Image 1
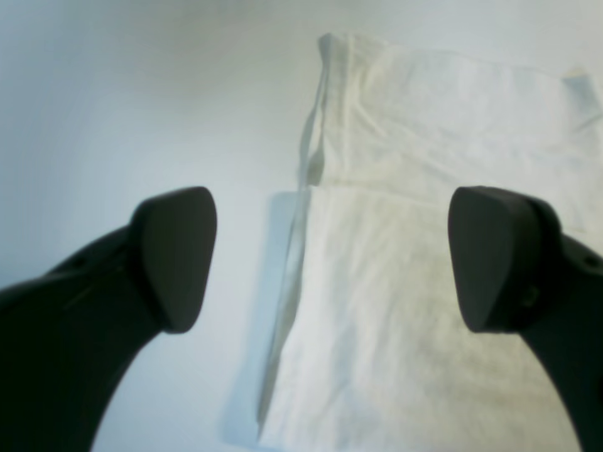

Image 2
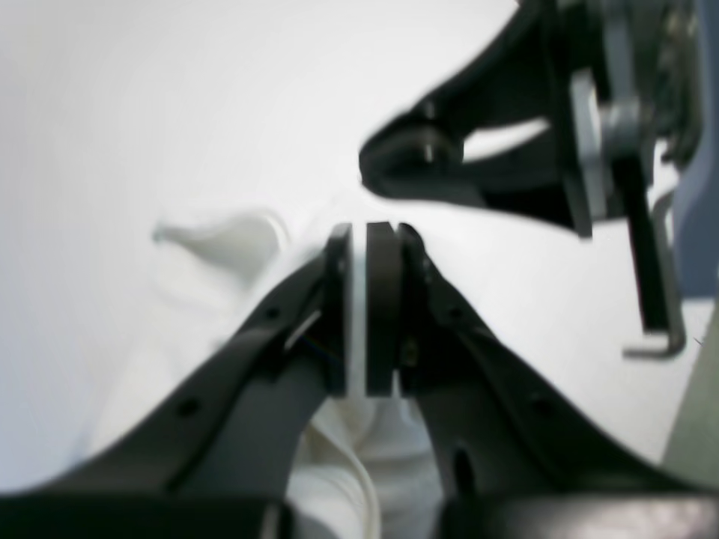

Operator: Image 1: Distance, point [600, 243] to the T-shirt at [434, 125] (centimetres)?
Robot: 16.0 centimeters
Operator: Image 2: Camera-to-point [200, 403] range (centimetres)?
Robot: 6.2 centimeters
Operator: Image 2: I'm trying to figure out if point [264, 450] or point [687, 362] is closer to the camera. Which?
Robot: point [264, 450]
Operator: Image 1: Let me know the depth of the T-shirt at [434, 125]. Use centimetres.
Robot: 26.4 centimeters
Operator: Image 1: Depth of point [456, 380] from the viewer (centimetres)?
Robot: 21.0 centimeters
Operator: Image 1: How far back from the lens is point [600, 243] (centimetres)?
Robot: 24.1 centimeters
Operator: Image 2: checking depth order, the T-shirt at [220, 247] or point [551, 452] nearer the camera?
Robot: point [551, 452]
